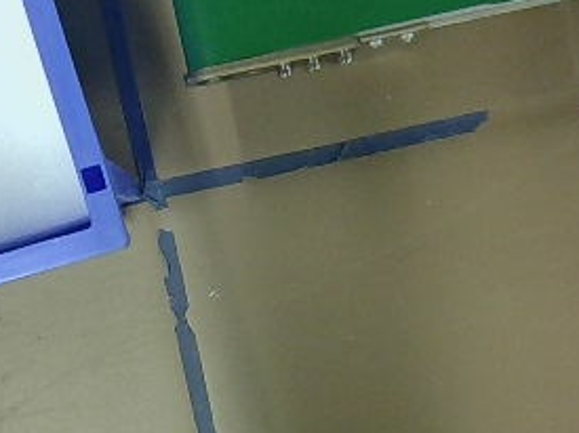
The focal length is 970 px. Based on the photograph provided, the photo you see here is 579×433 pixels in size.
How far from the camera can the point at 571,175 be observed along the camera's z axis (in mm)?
540

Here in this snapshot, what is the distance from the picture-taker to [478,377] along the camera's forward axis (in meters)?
0.536

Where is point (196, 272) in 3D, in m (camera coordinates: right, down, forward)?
(-0.050, 0.030, 0.527)

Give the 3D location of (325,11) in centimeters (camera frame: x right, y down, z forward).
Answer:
(1.6, -9.3, 45.9)

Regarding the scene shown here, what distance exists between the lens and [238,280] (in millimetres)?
529

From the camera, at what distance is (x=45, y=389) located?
0.522m

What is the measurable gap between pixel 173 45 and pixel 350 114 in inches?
3.98

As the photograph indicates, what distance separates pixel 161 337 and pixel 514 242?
0.655 ft

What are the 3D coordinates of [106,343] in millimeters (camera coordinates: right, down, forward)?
(-100, 69, 524)

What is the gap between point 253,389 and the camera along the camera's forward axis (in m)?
0.529

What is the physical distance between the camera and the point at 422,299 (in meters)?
0.535

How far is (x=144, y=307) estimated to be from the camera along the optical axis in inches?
20.69

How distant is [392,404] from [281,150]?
0.500 ft

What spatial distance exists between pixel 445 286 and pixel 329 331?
0.222 feet

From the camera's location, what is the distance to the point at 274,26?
458 mm

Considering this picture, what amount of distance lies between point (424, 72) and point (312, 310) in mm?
141

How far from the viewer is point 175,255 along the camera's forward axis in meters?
0.527

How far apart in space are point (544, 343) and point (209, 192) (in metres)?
0.202
